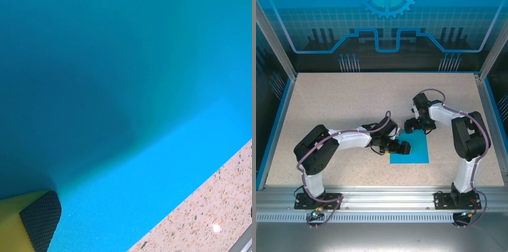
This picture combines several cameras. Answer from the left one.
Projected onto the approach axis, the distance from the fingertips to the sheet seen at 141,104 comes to 3.5 cm.
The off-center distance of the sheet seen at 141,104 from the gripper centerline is 0.7 cm left.
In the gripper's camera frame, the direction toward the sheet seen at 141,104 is up.
